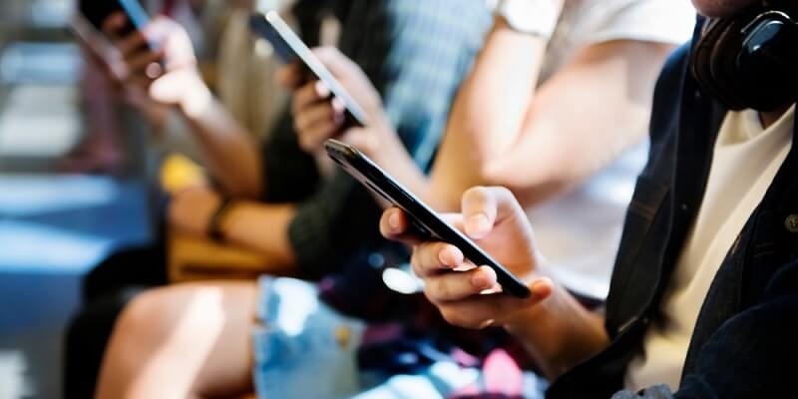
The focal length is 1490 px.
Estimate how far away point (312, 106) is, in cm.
155.0
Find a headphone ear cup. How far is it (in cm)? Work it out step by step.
Position in the image: (716, 61)
Edges: (712, 20), (721, 102)
Size in pixels = √((721 - 712)² + (102 - 20)²) = 82 px
Actual size ≈ 6.5 cm
Depth = focal length · actual size / size in pixels = 1490 · 6.5 / 82 = 118.1 cm
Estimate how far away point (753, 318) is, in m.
1.041
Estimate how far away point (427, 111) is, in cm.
161.0
